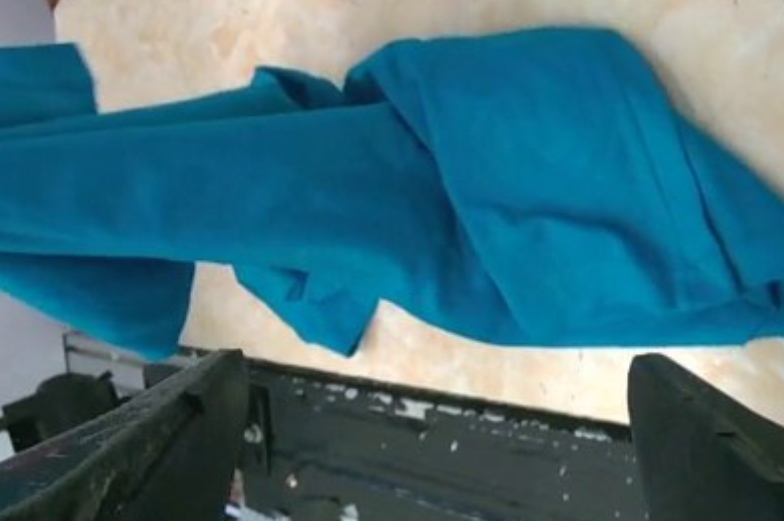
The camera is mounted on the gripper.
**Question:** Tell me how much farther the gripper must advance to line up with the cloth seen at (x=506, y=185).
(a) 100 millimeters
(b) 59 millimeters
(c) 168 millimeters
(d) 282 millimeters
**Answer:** c

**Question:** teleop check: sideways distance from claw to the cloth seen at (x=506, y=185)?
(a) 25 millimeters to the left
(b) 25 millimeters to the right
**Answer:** b

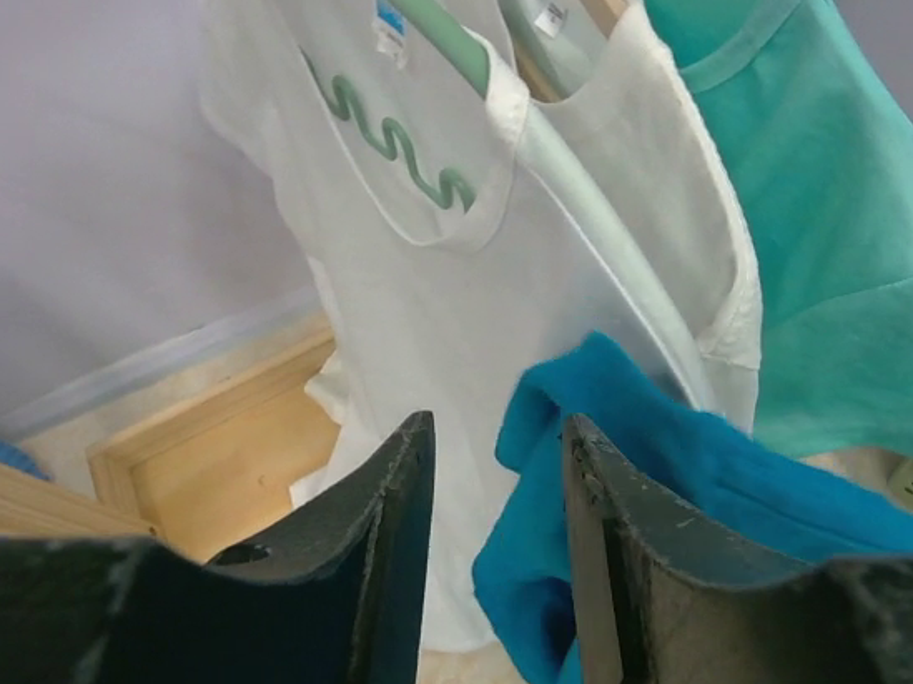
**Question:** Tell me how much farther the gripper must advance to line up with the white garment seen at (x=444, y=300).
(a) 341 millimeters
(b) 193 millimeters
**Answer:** b

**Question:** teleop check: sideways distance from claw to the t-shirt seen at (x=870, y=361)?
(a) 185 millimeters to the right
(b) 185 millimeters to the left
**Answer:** a

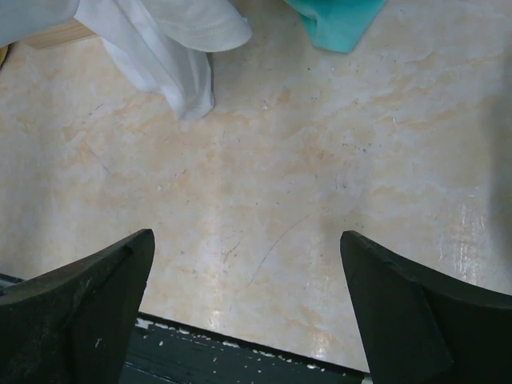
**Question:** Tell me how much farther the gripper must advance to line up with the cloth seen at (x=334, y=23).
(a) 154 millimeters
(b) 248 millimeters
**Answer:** b

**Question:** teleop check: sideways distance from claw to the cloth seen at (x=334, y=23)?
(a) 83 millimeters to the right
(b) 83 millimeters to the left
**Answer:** a

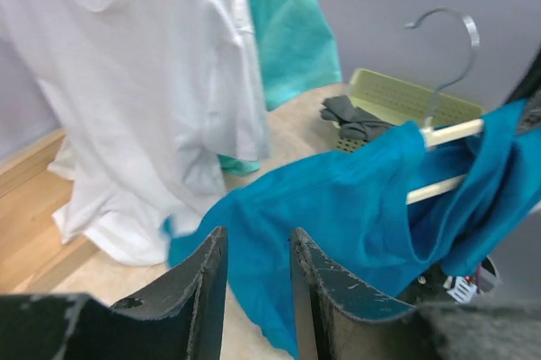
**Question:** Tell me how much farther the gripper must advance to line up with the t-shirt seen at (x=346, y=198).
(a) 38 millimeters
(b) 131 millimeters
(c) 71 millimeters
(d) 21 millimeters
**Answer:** c

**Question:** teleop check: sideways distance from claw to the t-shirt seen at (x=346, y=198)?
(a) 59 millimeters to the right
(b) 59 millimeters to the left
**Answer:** a

